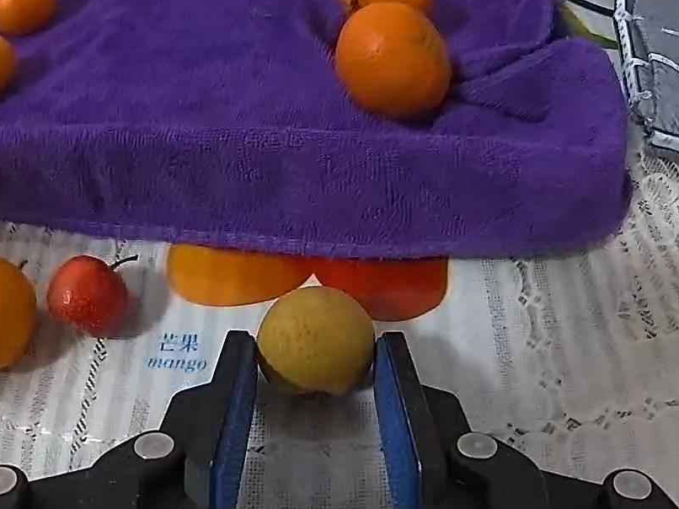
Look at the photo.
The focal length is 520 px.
**The yellow fruit at pixel (316, 337) width?
[A] 1.5 centimeters
[B] 2.6 centimeters**
B

**Give me the direct distance from the tablecloth at pixel (558, 316) to the yellow fruit at pixel (316, 337).
[A] 4.3 centimeters
[B] 7.1 centimeters**
B

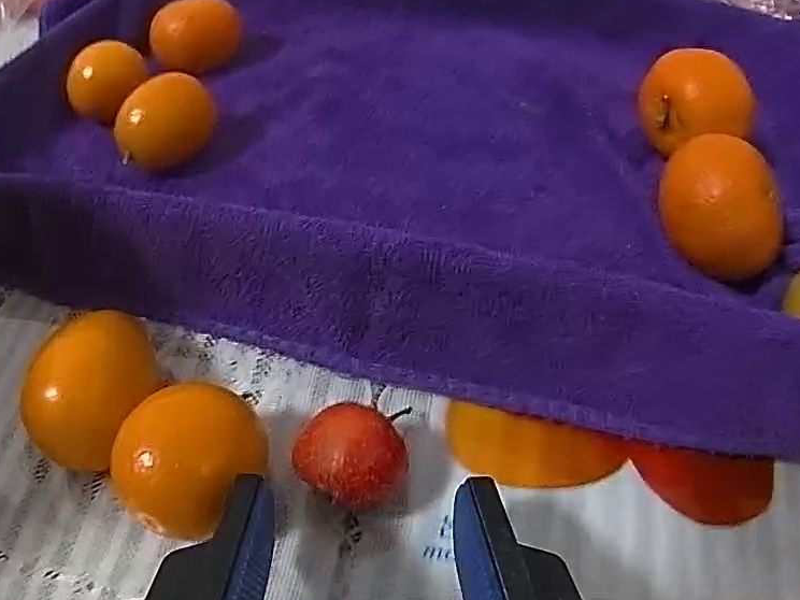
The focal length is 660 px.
**The small red fruit at pixel (352, 455) width?
[A] 2.4 centimeters
[B] 3.8 centimeters
[C] 6.1 centimeters**
A

**Give me the direct distance from the purple towel at pixel (405, 154) to the small red fruit at pixel (352, 455).
[A] 7.9 centimeters
[B] 12.2 centimeters
[C] 5.1 centimeters
[D] 19.0 centimeters**
B

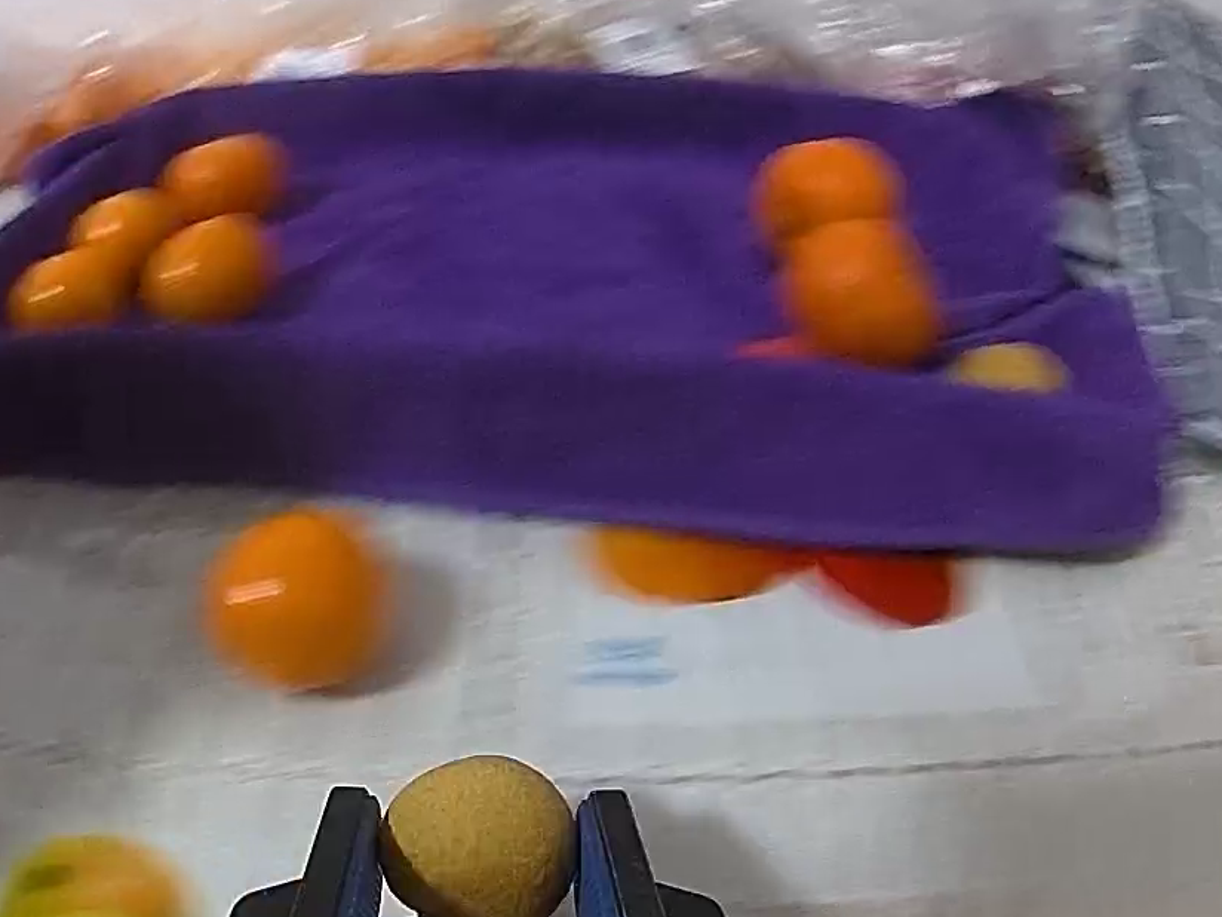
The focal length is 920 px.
**The loose orange at pixel (294, 595) width?
[A] 3.4 centimeters
[B] 5.0 centimeters**
A

**Give me the direct distance from the small brownish-yellow fruit at pixel (478, 862) to the loose orange at pixel (294, 595).
[A] 6.4 centimeters
[B] 14.0 centimeters
[C] 2.9 centimeters
[D] 1.3 centimeters**
A

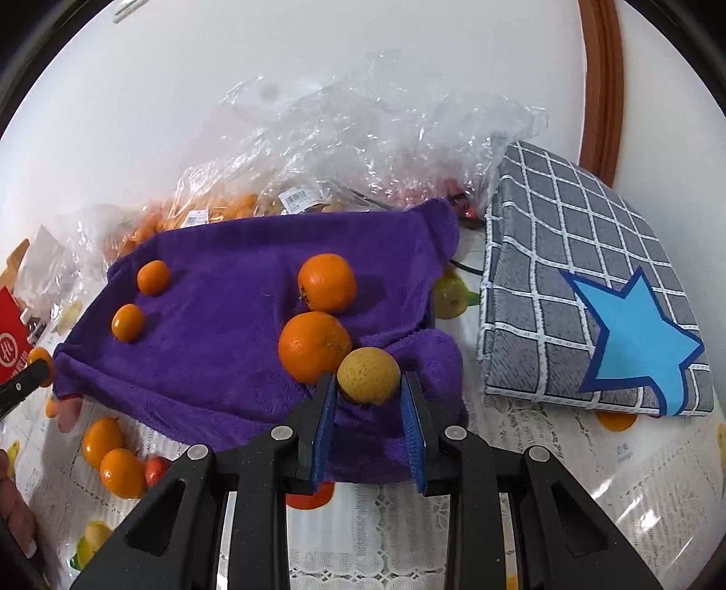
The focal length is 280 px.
**The dull yellow fruit at pixel (369, 373) width?
[A] 2.6 centimeters
[B] 4.1 centimeters**
A

